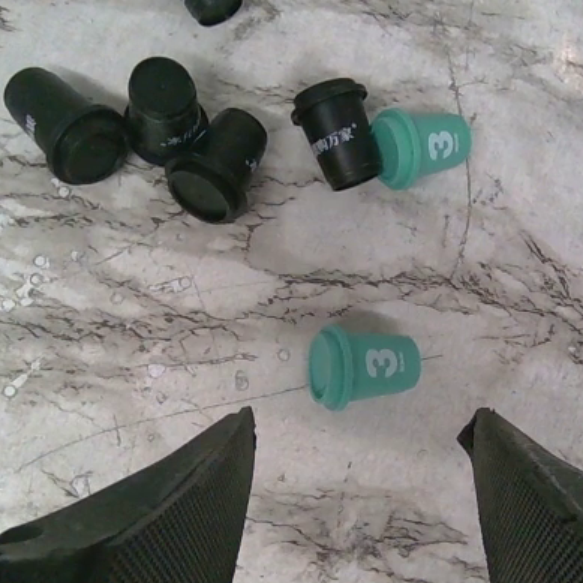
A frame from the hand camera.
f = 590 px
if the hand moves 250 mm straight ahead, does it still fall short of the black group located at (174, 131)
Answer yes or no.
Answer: no
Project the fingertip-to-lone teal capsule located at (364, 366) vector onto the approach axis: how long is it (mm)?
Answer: 70 mm
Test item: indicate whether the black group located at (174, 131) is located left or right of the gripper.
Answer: left
